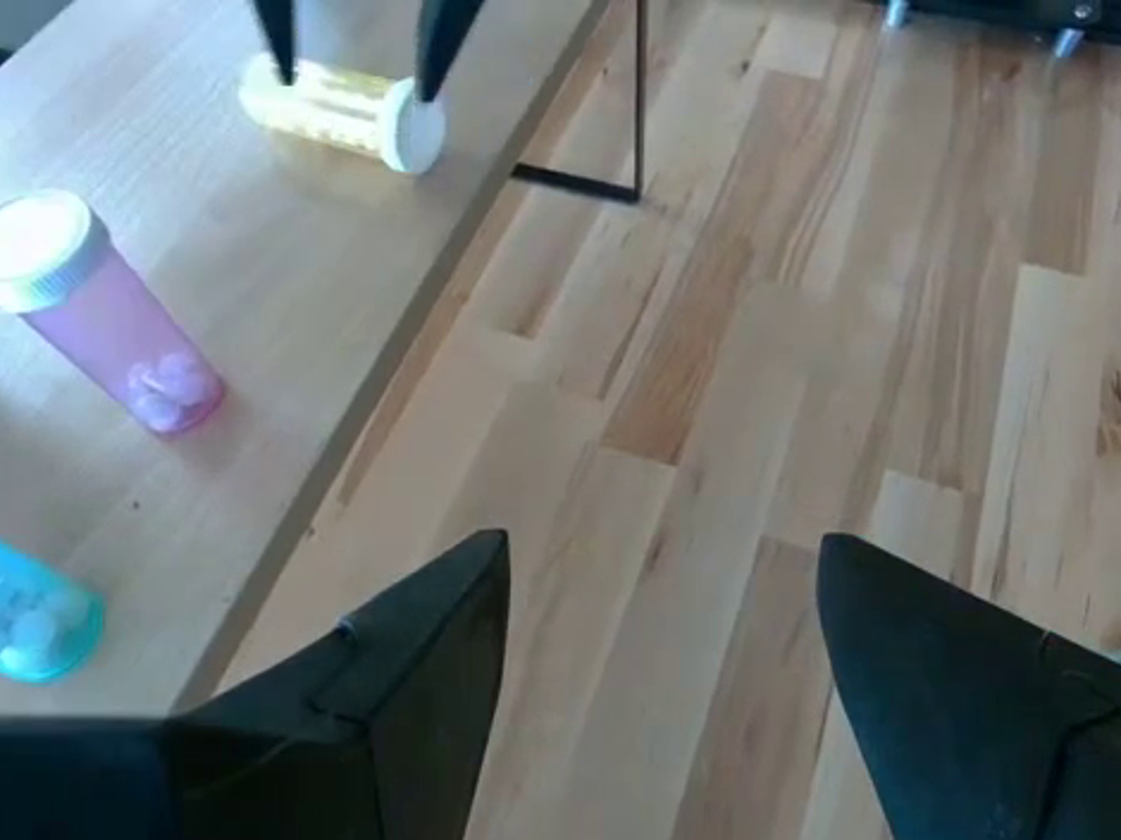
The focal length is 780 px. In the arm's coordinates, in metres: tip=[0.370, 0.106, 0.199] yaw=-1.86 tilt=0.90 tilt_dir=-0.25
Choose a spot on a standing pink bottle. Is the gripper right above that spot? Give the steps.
Standing pink bottle: pixel (91, 311)
Going straight down, the gripper lands at: (665, 782)
Gap right in the picture ~ -0.121 m
Gap up in the picture ~ 0.065 m
Picture right, in the arm's axes = (cos(yaw), sin(yaw)) = (cos(-1.86), sin(-1.86)) = (-0.285, -0.958)
Picture up, in the arm's axes = (-sin(yaw), cos(yaw)) = (0.958, -0.285)
Move = gap right * picture right + gap up * picture up = -0.121 * (-0.285, -0.958) + 0.065 * (0.958, -0.285) = (0.097, 0.097) m
New position = tip + move = (0.370, 0.106) + (0.097, 0.097) = (0.467, 0.203) m
Length of the move = sqrt(0.097**2 + 0.097**2) = 0.137 m
Lined up (within 0.02 m)? 0.137 >= 0.02, so no
